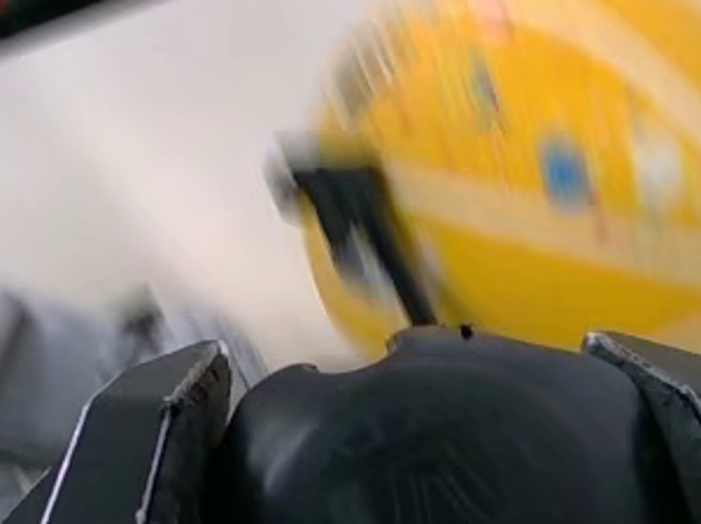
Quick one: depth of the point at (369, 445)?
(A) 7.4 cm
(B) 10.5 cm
A
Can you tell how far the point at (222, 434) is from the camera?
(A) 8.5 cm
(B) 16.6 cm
A
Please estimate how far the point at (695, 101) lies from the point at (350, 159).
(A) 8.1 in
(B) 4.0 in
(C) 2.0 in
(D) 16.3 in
B
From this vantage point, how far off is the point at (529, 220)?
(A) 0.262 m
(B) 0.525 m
A
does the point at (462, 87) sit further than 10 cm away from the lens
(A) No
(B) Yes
B
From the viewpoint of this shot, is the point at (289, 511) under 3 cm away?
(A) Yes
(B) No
B
